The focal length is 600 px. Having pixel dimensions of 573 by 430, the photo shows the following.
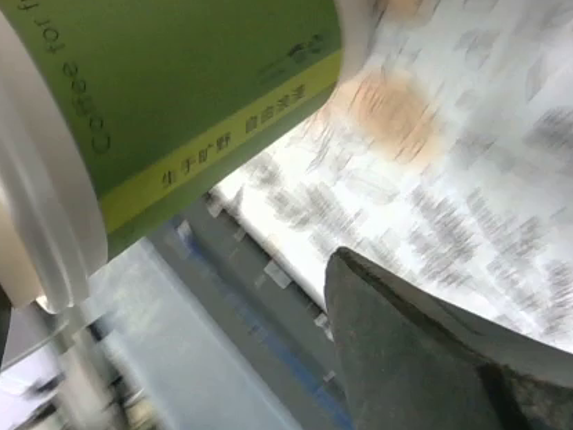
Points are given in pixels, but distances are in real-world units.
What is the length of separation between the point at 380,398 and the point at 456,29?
90 mm

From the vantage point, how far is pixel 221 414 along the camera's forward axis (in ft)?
1.649

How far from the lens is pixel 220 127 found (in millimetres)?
135

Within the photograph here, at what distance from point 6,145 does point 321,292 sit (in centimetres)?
18.9

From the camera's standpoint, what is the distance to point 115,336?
74.3 centimetres

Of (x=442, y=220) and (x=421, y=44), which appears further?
(x=442, y=220)

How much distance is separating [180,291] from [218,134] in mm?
306

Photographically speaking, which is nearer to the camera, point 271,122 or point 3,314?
point 3,314

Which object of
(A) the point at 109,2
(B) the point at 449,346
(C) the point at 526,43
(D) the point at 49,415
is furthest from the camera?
(D) the point at 49,415

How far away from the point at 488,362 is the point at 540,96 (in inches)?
3.37

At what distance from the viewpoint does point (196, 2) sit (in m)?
0.128

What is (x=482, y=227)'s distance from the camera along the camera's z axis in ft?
0.594

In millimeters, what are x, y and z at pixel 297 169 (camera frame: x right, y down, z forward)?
(3, -18, 237)

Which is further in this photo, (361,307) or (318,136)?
(318,136)

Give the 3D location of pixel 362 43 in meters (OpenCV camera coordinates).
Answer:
(0.020, -0.047, 0.169)

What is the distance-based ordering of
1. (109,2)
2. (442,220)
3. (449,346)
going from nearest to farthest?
(449,346) < (109,2) < (442,220)

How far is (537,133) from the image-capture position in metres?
0.152

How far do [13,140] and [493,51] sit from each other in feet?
0.364

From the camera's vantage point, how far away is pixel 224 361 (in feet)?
1.393

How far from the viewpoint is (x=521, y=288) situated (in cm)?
18.2

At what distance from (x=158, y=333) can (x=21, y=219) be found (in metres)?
0.461

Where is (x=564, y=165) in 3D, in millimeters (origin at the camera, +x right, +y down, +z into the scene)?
(63, -12, 152)

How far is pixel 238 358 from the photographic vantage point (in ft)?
1.298
